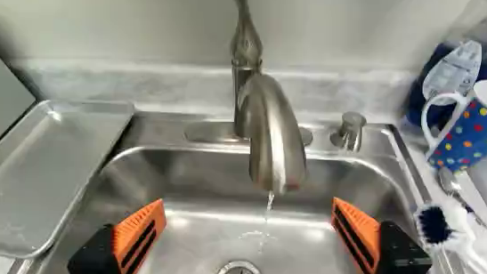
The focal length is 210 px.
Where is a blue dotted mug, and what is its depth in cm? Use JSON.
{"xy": [476, 132], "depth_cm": 30.7}
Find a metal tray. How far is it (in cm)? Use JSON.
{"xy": [43, 174], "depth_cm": 38.8}
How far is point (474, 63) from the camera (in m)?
0.307
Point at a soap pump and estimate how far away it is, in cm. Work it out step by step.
Pixel: (349, 132)
Opposite edges: (342, 148), (354, 112)
Size in pixels = √((354 - 342)² + (148 - 112)²) = 38 px
Actual size ≈ 7.1 cm
Depth = focal length · actual size / size in pixels = 210 · 7.1 / 38 = 39.2 cm
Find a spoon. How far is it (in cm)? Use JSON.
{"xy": [449, 182], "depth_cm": 35.0}
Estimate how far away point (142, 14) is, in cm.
37.6
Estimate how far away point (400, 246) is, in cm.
11.5
